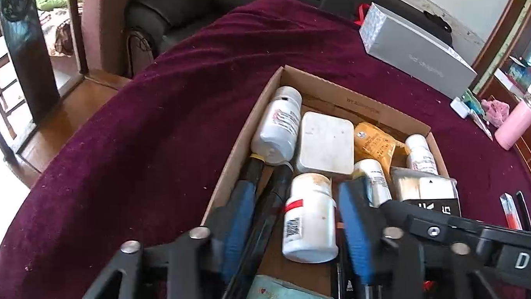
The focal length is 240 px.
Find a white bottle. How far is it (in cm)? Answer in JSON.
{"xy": [311, 218], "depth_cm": 12.8}
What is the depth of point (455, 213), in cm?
14.4
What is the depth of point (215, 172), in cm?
16.5
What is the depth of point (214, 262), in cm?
6.7
